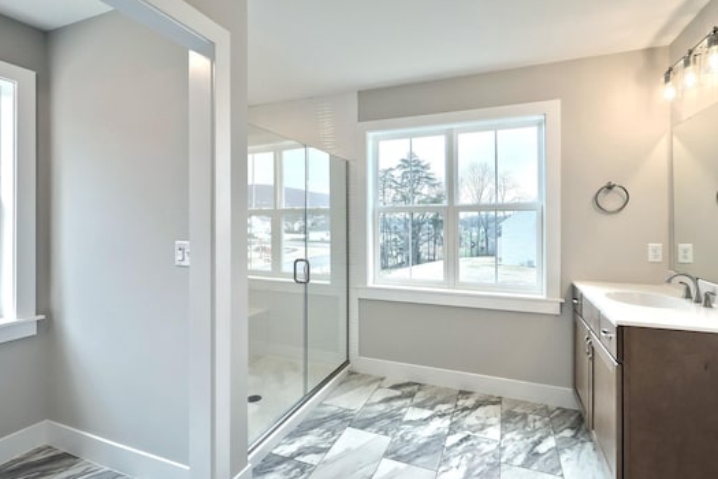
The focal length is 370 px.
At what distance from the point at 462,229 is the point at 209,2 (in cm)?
225

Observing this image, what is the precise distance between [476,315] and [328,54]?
7.15 ft

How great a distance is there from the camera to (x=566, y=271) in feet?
8.52

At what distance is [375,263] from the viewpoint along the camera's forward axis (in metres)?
3.28

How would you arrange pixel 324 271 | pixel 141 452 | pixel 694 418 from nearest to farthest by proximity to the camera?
pixel 694 418 → pixel 141 452 → pixel 324 271

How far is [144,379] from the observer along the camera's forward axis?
1923 millimetres

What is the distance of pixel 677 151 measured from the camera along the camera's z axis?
88.1 inches

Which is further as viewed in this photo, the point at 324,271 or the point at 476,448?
the point at 324,271

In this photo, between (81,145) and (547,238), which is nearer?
(81,145)

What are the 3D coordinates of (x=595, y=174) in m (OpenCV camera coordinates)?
(1.62, -0.45, 2.49)

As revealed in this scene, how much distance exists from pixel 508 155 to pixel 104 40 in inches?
105

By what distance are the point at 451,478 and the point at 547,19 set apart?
8.26 feet

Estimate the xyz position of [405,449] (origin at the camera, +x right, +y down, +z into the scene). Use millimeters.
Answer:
(270, 1199, 2173)

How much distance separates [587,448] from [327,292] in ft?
6.51

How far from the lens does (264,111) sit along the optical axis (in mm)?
3558

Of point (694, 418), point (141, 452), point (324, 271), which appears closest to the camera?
point (694, 418)

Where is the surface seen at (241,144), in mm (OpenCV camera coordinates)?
(-538, -439, 1717)

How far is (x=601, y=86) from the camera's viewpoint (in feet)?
8.04

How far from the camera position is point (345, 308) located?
3.30 meters

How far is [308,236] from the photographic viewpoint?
284 cm

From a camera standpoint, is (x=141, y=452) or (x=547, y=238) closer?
(x=141, y=452)

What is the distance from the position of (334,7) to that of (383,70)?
856 mm

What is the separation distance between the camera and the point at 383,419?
250 centimetres
